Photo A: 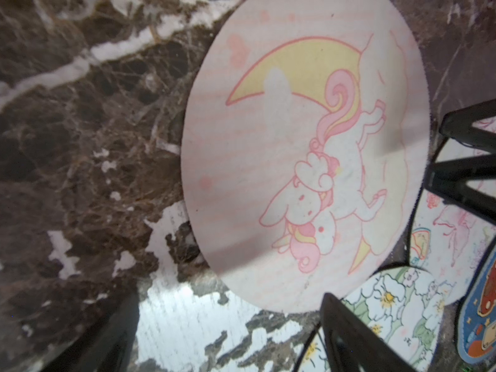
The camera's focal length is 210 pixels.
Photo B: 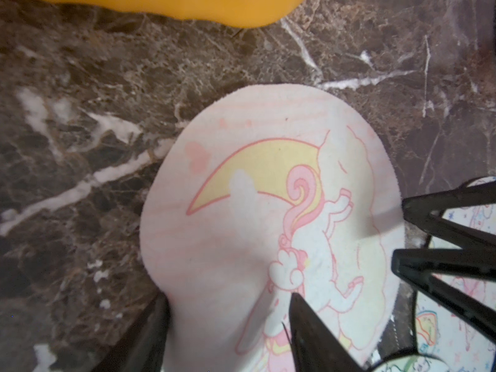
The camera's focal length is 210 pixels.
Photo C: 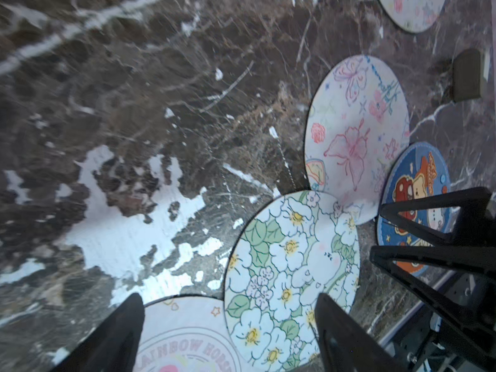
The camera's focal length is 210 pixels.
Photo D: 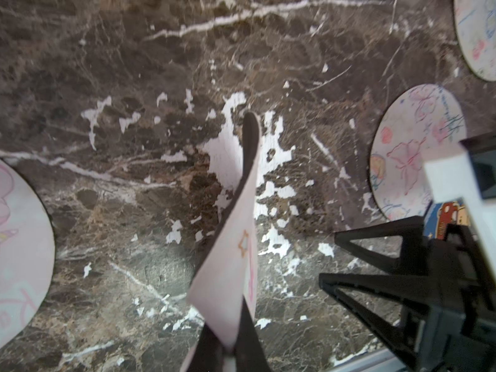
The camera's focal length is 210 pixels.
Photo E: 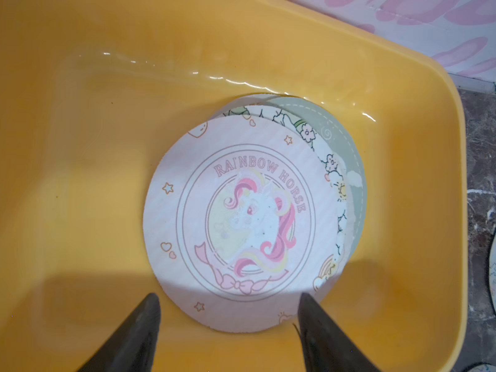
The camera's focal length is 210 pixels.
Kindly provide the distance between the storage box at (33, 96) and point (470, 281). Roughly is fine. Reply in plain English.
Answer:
I'd say 21 inches.
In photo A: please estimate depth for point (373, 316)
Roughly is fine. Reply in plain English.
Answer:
7 inches, roughly.
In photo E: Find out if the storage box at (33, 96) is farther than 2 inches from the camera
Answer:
yes
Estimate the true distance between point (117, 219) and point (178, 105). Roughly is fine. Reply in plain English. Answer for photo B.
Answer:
About 2 inches, straight-line.
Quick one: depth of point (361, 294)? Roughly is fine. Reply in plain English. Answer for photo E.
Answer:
Somewhere near 9 inches.
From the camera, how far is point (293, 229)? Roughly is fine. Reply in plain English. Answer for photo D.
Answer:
It's about 10 inches away.
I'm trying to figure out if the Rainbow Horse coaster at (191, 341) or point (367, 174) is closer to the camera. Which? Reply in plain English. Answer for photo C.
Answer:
The Rainbow Horse coaster at (191, 341) is closer to the camera.
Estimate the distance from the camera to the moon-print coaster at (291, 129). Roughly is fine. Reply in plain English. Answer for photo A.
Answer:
About 5 inches from the camera.
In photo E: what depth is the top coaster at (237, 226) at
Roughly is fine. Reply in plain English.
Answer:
The depth is 7 inches.
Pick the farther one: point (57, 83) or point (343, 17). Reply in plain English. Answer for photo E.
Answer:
Point (343, 17), it's more distant.
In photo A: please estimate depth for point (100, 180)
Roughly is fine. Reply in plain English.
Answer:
Maybe 3 inches.
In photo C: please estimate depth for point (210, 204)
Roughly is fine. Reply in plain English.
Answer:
Its depth is about 7 inches.
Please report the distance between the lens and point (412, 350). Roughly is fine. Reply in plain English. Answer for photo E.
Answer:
8 inches or so.
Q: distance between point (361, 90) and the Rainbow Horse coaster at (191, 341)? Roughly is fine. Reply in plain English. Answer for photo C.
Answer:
That's roughly 12 inches.
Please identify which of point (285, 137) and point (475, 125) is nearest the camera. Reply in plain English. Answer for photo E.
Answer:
That would be point (285, 137).
